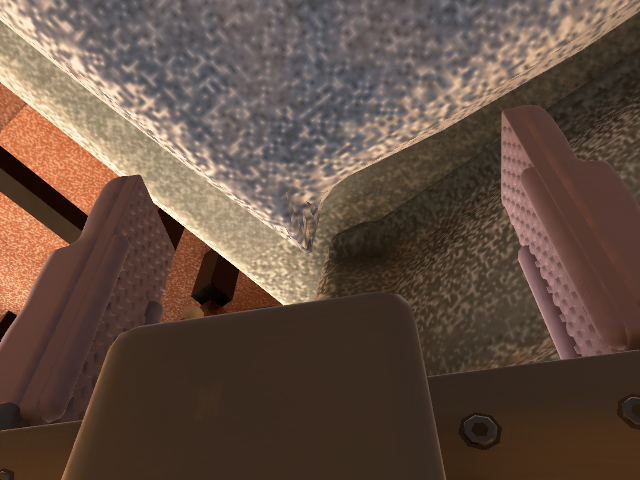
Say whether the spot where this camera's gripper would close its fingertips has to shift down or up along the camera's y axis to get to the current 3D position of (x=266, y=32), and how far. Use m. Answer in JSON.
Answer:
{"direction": "up", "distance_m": 0.079}

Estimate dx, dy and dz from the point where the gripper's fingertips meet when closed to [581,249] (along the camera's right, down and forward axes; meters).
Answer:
(0.045, 0.016, -0.057)

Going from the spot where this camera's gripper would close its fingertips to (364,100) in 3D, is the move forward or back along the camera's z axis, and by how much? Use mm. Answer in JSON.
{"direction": "forward", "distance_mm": 118}

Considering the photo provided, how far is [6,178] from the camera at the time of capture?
872 millimetres

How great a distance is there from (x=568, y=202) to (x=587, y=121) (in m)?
0.316

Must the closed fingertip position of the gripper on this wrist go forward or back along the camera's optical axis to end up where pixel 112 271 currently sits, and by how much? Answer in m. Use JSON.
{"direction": "back", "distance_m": 0.033}

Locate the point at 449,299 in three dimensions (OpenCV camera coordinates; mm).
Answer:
(81, 37, 360)

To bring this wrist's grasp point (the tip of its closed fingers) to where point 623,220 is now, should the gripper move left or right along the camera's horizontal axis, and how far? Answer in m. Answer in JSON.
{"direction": "right", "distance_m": 0.053}

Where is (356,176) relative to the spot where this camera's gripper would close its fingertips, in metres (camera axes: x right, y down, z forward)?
(0.027, -0.035, 0.291)

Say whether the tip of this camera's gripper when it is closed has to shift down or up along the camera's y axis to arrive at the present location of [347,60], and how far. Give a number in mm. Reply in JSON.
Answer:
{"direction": "up", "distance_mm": 68}

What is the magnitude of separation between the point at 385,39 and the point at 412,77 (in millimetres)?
22

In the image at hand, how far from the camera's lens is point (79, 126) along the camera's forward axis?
0.434m

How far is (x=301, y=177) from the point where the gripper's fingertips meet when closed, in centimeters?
14.9

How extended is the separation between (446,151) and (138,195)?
1.053 feet

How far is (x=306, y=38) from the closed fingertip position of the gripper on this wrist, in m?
0.127

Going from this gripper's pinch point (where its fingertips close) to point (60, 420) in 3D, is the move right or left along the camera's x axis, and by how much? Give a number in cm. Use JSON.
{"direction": "left", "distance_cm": 4.7}

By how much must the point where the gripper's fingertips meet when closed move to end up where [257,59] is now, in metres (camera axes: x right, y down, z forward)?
(-0.030, -0.069, 0.108)

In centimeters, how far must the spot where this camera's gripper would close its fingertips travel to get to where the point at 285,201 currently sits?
15.7

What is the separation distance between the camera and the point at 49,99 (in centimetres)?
42.2

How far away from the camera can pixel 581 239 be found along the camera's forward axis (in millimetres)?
102
